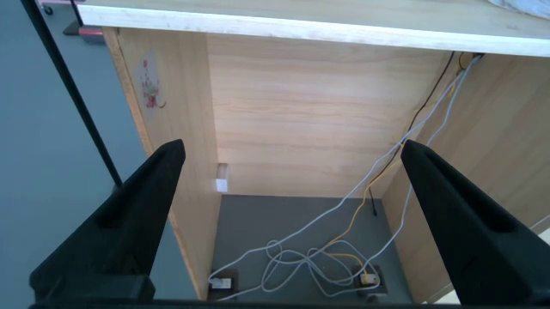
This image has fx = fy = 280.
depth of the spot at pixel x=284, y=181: 109.5 centimeters
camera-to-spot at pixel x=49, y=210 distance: 110.7 centimeters
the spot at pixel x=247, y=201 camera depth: 114.8 centimeters
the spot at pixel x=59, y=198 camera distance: 114.7 centimeters
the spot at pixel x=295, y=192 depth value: 115.2 centimeters
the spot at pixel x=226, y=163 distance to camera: 101.5 centimeters
